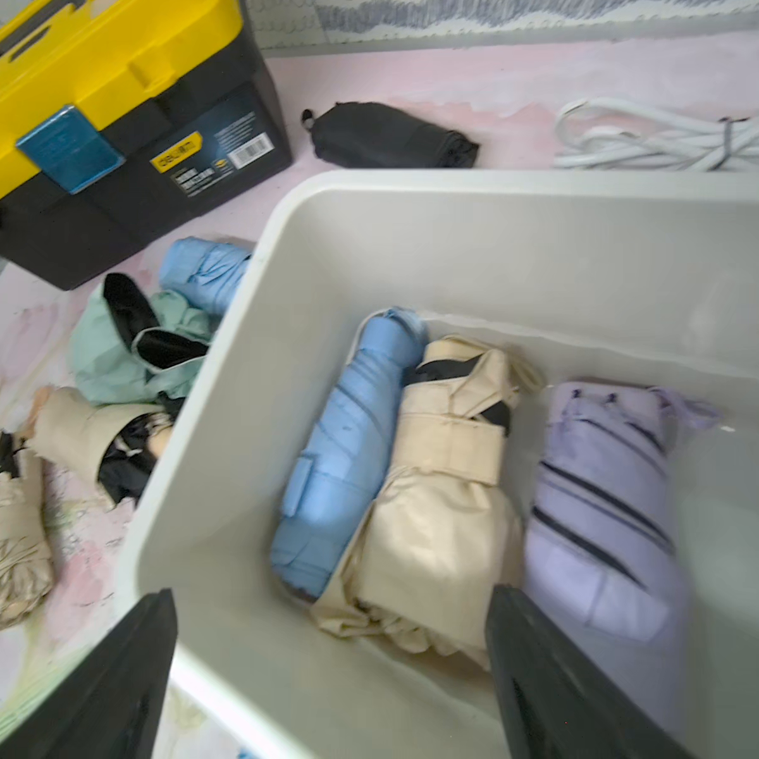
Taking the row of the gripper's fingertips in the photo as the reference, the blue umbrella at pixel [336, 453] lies above it.
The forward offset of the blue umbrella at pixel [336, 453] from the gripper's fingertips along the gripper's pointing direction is 13.2 cm.
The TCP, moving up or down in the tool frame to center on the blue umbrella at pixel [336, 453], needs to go 5.7 cm down.
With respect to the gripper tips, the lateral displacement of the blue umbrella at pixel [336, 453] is 0.4 cm to the right.
